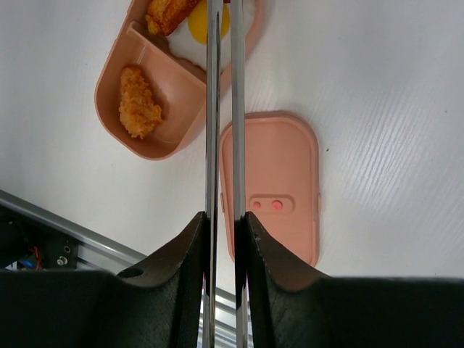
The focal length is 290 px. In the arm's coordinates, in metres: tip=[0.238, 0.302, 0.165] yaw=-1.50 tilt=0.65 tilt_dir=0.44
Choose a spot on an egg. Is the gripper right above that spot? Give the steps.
Egg: pixel (187, 40)
Going straight down, the gripper lands at: (264, 158)
Offset right in the image ≈ -0.076 m
Offset up in the image ≈ 0.111 m
Image right, in the arm's axes = (cos(yaw), sin(yaw)) = (cos(-1.50), sin(-1.50)) = (0.071, -0.997)
Image up, in the arm's axes = (-sin(yaw), cos(yaw)) = (0.997, 0.071)
Move = offset right × image right + offset up × image up = -0.076 × (0.071, -0.997) + 0.111 × (0.997, 0.071) = (0.105, 0.084) m
New position = tip + move = (0.238, 0.302) + (0.105, 0.084) = (0.343, 0.386) m
Length of the move = √(0.105² + 0.084²) = 0.134 m
Lined up (within 0.02 m)? 0.134 ≥ 0.02, so no
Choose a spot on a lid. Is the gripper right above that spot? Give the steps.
Lid: pixel (280, 143)
Going straight down, the gripper lands at: (264, 158)
Offset right in the image ≈ 0.015 m
Offset up in the image ≈ 0.016 m
Image right, in the arm's axes = (cos(yaw), sin(yaw)) = (cos(-1.50), sin(-1.50)) = (0.071, -0.997)
Image up, in the arm's axes = (-sin(yaw), cos(yaw)) = (0.997, 0.071)
Move = offset right × image right + offset up × image up = 0.015 × (0.071, -0.997) + 0.016 × (0.997, 0.071) = (0.017, -0.014) m
New position = tip + move = (0.238, 0.302) + (0.017, -0.014) = (0.255, 0.288) m
Length of the move = √(0.017² + (-0.014)²) = 0.022 m
Lined up (within 0.02 m)? 0.022 ≥ 0.02, so no
